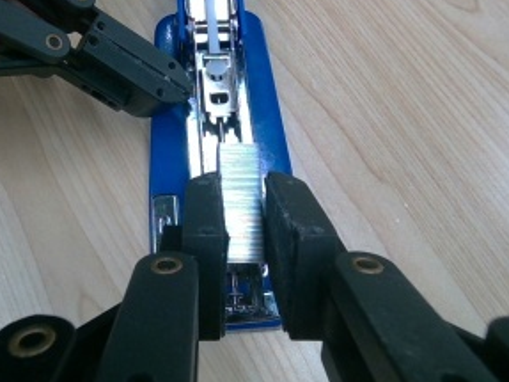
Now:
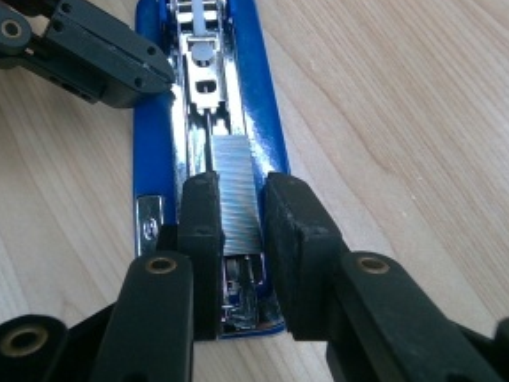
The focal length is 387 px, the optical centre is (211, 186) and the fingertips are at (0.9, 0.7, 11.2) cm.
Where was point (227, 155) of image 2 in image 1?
[237, 162]
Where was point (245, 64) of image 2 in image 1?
[253, 81]
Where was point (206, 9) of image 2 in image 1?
[220, 31]
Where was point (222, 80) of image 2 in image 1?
[233, 93]
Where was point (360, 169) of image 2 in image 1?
[357, 178]
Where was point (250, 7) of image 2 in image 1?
[258, 32]
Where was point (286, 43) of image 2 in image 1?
[290, 64]
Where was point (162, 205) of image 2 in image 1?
[176, 204]
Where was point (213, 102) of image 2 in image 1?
[225, 111]
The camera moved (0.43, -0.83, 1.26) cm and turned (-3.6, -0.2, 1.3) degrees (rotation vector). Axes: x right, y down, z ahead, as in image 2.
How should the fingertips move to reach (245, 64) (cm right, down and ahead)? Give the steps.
Same point in image 1: (253, 81)
Lens distortion: small
Corrected for the turn = (253, 81) rotated by (3.6, 0.2, -1.3) degrees = (252, 53)
Disparity in y = 53 − 64 = -11 px
Pixels from centre = 53 − 186 = -133 px
Depth = (focal length × move down − pixels from centre × move ahead) / disparity = (387 × (-0.83) − (-133) × 1.26) / (-11) = (-321.21 − (-167.58)) / (-11) = -153.63 / (-11) = 14.0 cm
Right of the camera = (x − centre x) × depth / focal length = (245 − 211) × 14.0 / 387 = 1.2 cm
Down from the camera = (y − centre y) × depth / focal length = (64 − 186) × 14.0 / 387 = -4.4 cm
Offset = (right, down, depth) − fingertips = (1.2, -4.4, 14.0) − (0.9, 0.7, 11.2) = (0.3, -5.1, 2.8) cm
Between the fingers? no
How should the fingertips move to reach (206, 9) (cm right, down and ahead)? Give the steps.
Same point in image 1: (220, 31)
Lens distortion: small
Corrected for the turn = (220, 31) rotated by (3.6, 0.2, -1.3) degrees = (218, 2)
Disparity in x = 218 − 206 = 12 px
Pixels from centre = 218 − 211 = 7 px
Depth = (focal length × move right − pixels from centre × move ahead) / disparity = (387 × 0.43 − 7 × 1.26) / 12 = (166.41 − 8.82) / 12 = 157.59 / 12 = 13.1 cm
Right of the camera = (x − centre x) × depth / focal length = (206 − 211) × 13.1 / 387 = -0.2 cm
Down from the camera = (y − centre y) × depth / focal length = (9 − 186) × 13.1 / 387 = -6.0 cm
Offset = (right, down, depth) − fingertips = (-0.2, -6.0, 13.1) − (0.9, 0.7, 11.2) = (-1.1, -6.7, 1.9) cm
Between the fingers? no
